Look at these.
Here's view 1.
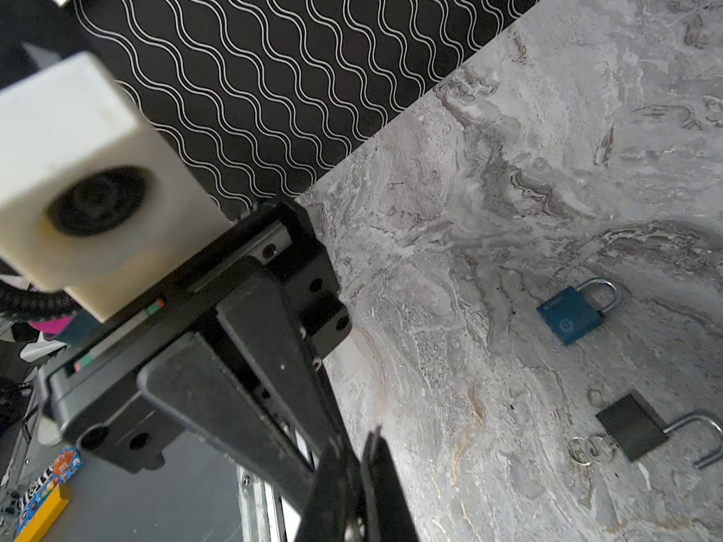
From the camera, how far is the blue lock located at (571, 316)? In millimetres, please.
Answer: 326
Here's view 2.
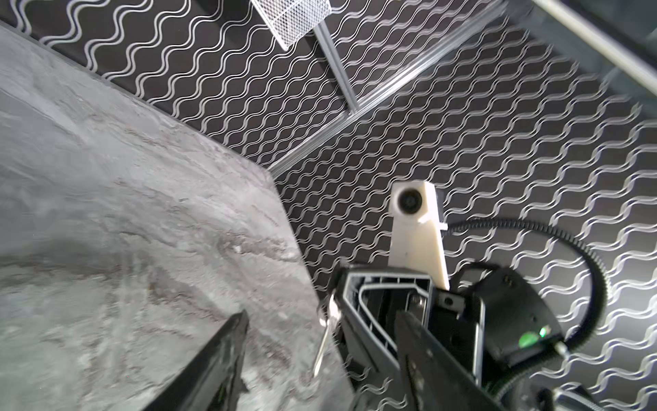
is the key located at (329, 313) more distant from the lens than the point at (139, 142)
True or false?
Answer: false
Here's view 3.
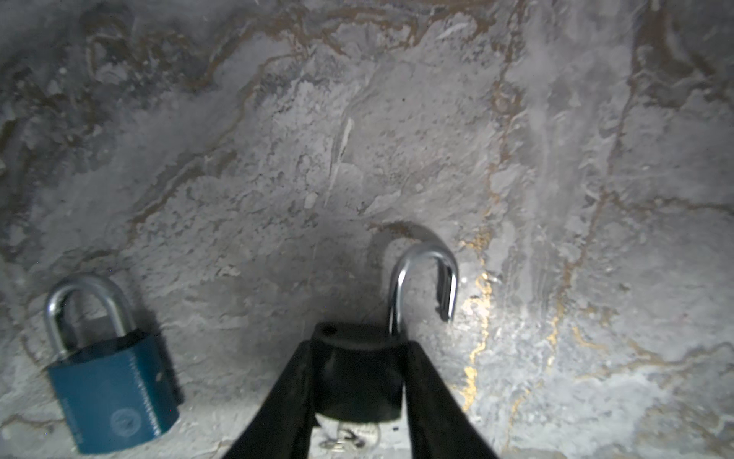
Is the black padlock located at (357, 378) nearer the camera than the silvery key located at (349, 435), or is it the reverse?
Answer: black padlock
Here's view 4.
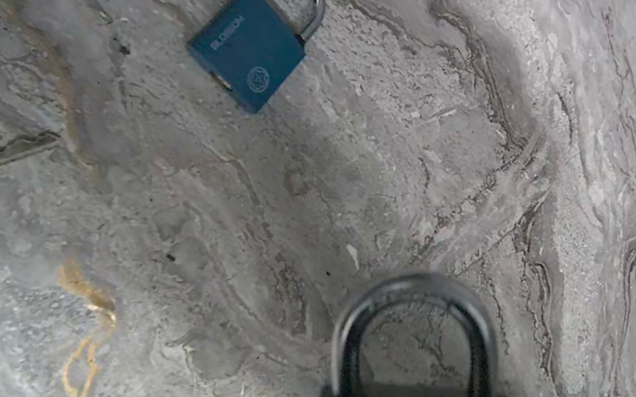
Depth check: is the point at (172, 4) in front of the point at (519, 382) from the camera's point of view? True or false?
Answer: true
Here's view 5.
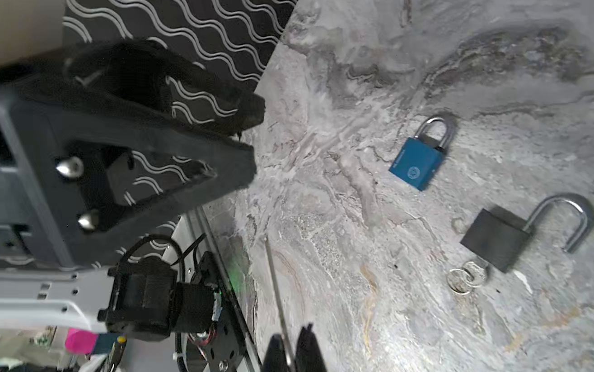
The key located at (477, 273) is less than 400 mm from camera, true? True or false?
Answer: true
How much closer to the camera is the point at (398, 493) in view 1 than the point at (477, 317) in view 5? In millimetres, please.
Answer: 131
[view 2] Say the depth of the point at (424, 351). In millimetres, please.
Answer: 69
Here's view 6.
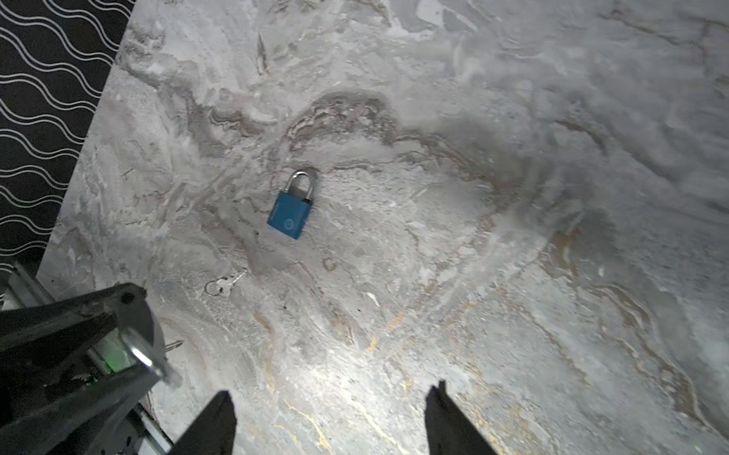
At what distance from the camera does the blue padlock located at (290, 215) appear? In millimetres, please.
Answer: 294
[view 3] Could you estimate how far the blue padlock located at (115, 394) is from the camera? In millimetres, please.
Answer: 92
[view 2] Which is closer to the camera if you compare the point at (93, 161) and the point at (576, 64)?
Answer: point at (93, 161)
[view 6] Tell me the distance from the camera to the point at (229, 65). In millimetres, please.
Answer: 364
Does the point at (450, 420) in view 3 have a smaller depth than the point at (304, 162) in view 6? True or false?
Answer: true
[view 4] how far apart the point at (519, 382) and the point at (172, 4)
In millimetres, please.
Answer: 313
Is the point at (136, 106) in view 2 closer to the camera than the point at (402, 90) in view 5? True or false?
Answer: false
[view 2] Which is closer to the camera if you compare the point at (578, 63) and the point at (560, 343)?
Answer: point at (560, 343)
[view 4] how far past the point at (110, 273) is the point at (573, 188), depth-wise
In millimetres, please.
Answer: 145
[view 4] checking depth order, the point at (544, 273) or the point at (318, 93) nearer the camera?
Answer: point at (318, 93)
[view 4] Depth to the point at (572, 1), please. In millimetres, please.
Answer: 343
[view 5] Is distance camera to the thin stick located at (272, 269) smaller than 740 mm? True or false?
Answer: true
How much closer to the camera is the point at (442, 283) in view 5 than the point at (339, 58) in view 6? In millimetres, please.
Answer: 83
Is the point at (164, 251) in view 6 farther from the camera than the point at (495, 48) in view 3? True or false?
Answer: true
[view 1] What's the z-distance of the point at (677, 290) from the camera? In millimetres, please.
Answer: 309
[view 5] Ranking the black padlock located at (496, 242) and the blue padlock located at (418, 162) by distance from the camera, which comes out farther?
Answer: blue padlock
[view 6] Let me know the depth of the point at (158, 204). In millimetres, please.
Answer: 374
